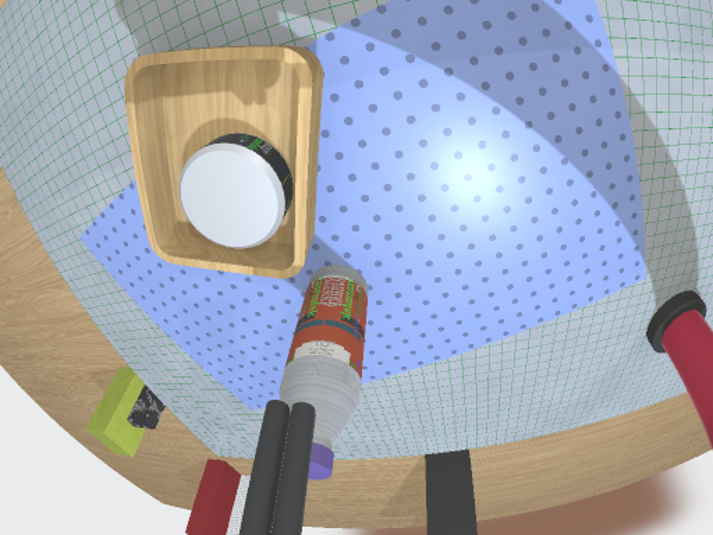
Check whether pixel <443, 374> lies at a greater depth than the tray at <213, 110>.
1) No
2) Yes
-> 2) Yes
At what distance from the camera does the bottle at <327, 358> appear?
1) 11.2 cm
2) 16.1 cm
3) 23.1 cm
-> 3) 23.1 cm
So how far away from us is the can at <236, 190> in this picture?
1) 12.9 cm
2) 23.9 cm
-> 2) 23.9 cm
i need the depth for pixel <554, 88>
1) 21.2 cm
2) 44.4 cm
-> 1) 21.2 cm
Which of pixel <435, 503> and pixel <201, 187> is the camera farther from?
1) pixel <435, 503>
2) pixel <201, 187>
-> 1) pixel <435, 503>
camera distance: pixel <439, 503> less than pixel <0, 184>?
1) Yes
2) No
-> 2) No
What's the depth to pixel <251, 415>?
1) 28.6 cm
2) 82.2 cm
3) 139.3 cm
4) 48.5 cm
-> 4) 48.5 cm
